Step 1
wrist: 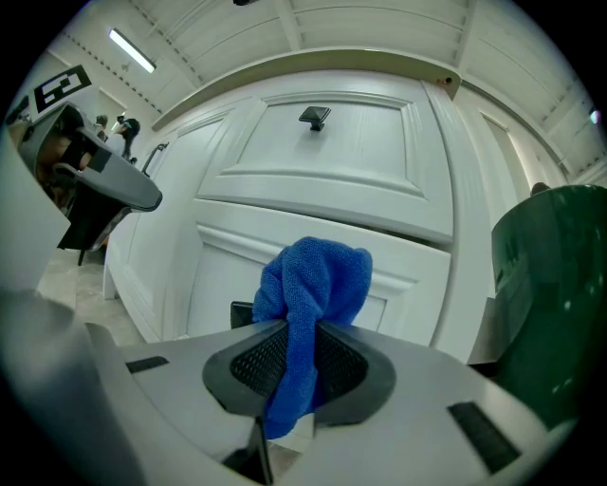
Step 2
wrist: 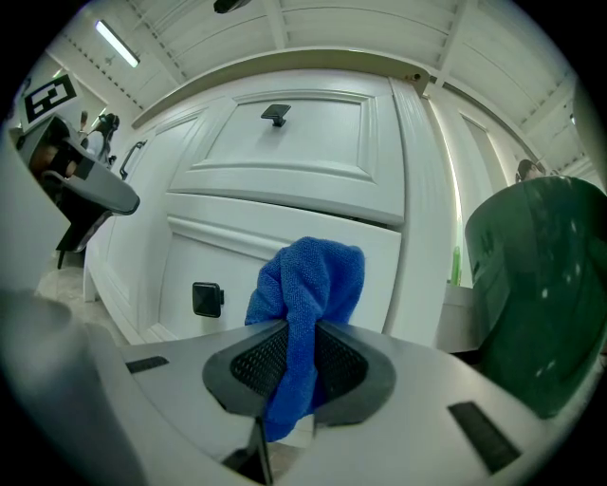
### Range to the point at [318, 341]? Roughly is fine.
It's 9 centimeters away.

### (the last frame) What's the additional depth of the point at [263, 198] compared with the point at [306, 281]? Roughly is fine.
The gap is 3 centimeters.

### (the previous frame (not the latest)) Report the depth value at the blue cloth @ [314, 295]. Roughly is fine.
10 centimeters.

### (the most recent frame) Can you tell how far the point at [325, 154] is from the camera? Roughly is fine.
I'd say 13 centimeters.

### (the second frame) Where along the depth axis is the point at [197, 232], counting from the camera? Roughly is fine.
Somewhere near 13 centimeters.

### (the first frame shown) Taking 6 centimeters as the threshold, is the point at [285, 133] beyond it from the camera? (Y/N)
Y

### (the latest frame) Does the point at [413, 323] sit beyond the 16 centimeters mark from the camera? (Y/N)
N

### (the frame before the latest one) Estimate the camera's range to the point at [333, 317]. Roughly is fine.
10 centimeters or so.

